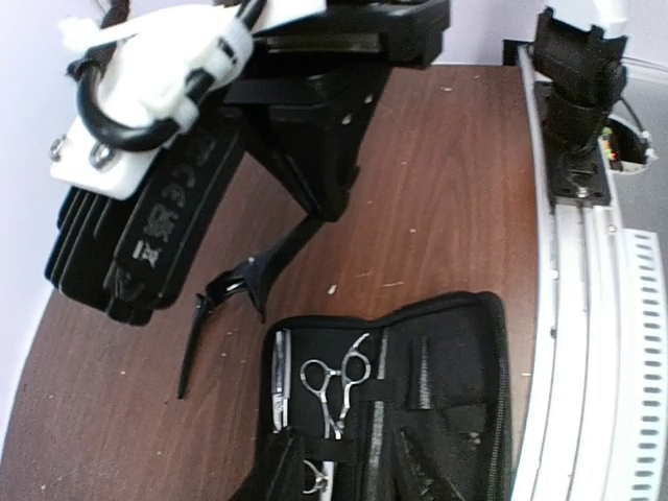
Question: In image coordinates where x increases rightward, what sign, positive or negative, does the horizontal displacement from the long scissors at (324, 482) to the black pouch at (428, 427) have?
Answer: positive

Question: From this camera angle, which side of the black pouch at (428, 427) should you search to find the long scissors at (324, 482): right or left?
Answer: left

